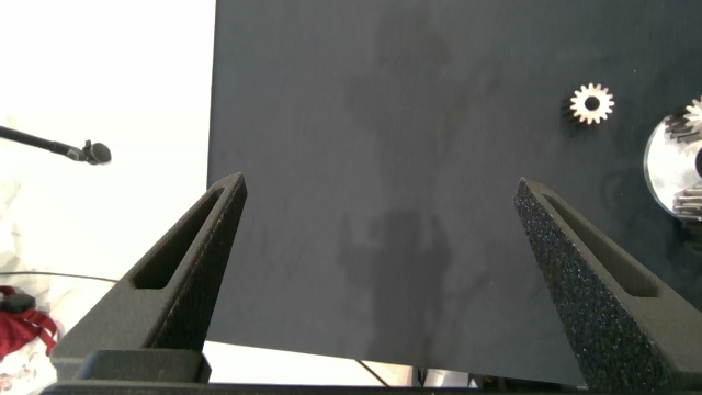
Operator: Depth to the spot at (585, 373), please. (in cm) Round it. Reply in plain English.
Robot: The spot at (585, 373) is at a depth of 9cm.
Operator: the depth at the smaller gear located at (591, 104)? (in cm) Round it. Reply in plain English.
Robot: The z-distance from the camera to the smaller gear located at (591, 104) is 38cm.
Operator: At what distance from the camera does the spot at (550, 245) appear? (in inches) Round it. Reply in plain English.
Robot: Seen from the camera, the spot at (550, 245) lies at a depth of 4in.
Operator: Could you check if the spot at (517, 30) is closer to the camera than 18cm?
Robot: no
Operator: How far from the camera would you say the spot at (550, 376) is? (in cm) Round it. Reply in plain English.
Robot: The distance from the camera to the spot at (550, 376) is 40cm.
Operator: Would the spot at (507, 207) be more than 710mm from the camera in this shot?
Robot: no
